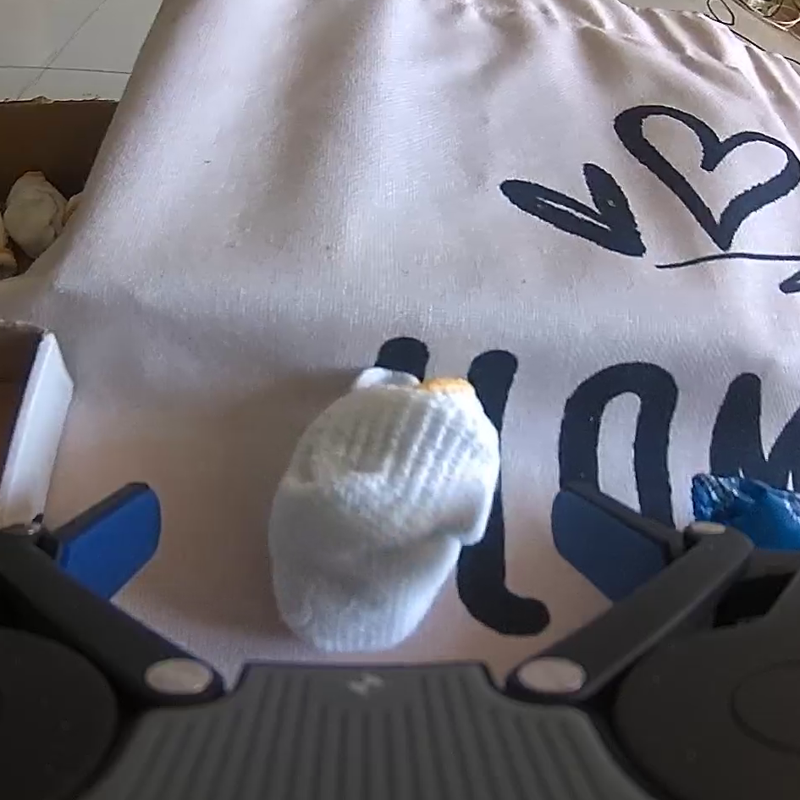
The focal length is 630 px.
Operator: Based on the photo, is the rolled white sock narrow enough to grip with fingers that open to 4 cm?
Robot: nope
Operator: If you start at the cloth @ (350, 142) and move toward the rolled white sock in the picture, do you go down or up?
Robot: down
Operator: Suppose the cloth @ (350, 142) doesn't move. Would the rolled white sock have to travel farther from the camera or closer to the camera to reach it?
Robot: farther
